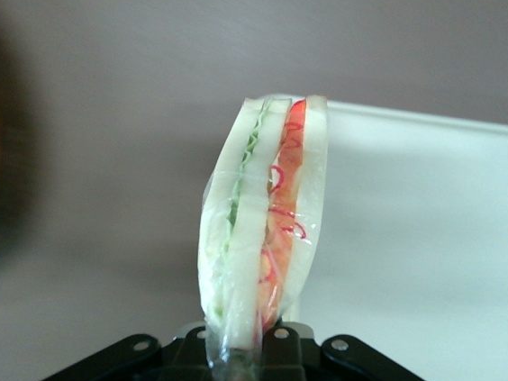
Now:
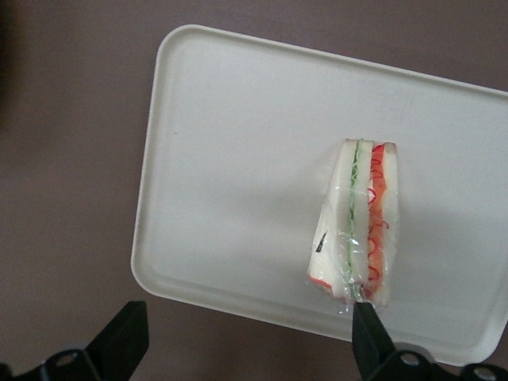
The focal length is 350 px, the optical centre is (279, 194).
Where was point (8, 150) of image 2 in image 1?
[48, 261]
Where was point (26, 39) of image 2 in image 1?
[59, 127]
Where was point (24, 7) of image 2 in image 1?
[54, 89]
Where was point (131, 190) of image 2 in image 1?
hidden
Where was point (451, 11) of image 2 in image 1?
out of view
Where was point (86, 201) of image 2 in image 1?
[152, 309]
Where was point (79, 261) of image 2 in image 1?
hidden
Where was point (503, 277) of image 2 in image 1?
out of view
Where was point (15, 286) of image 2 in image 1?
out of view
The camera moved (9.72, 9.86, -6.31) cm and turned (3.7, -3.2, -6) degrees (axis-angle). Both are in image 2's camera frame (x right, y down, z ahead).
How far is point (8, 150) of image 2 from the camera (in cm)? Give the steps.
Match in image 1: (48, 261)
Lens distortion: small
With the camera's turn undone = (48, 261) rotated by (-3.7, 3.2, 6) degrees = (66, 259)
Shift in y = 259 - 150 = 109 px
Pixels from centre = 259 - 194 = 65 px
Depth = (focal length * move down - pixels from centre * move ahead) / shift = (350 * 9.86 - 65 * (-6.31)) / 109 = (3451 - (-410.15)) / 109 = 3861.15 / 109 = 35.4 cm
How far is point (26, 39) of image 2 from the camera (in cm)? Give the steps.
Match in image 1: (59, 127)
Lens distortion: small
With the camera's turn undone = (59, 127) rotated by (-3.7, 3.2, 6) degrees = (94, 131)
Shift in y = 131 - 39 = 92 px
Pixels from centre = 131 - 194 = -63 px
Depth = (focal length * move down - pixels from centre * move ahead) / shift = (350 * 9.86 - (-63) * (-6.31)) / 92 = (3451 - 397.53) / 92 = 3053.47 / 92 = 33.2 cm
